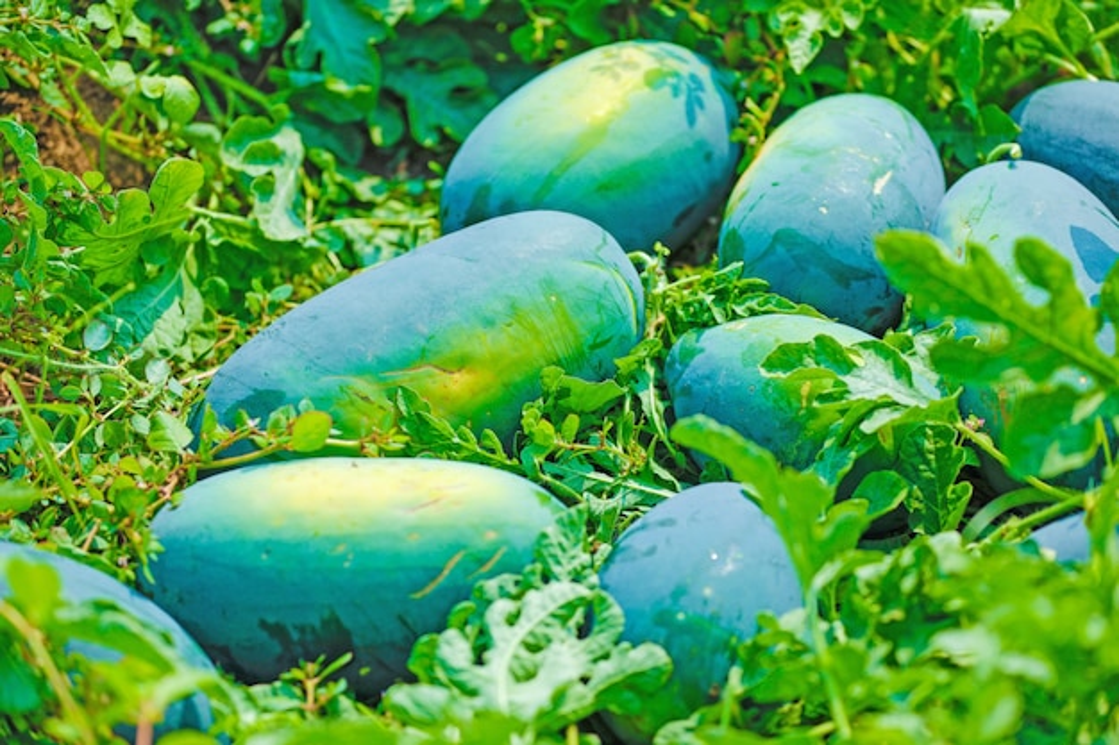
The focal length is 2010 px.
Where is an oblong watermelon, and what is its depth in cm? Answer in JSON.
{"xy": [449, 329], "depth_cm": 161.5}
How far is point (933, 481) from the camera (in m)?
1.553
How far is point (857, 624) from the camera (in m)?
1.394
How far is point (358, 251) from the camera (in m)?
1.913
